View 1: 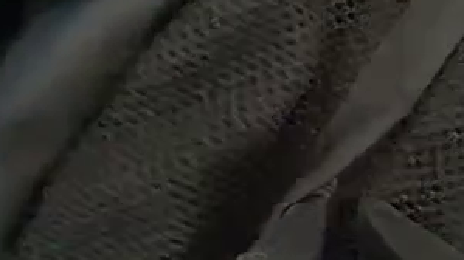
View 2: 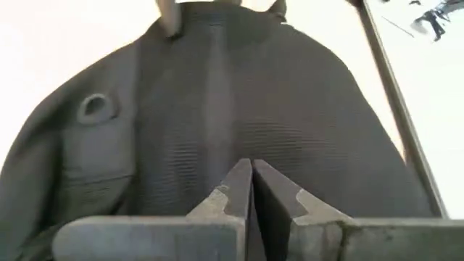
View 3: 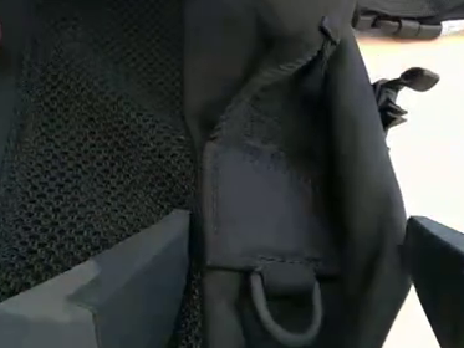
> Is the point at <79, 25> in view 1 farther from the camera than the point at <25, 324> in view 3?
yep
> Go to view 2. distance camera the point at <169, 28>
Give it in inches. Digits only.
8.0
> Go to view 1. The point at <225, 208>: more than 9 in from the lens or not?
nope
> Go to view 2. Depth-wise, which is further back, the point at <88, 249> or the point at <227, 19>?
point at <227, 19>
